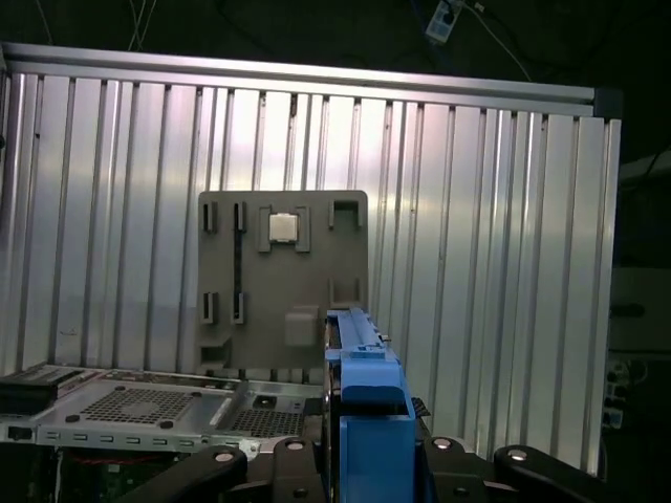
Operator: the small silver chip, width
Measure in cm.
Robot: 3.3 cm
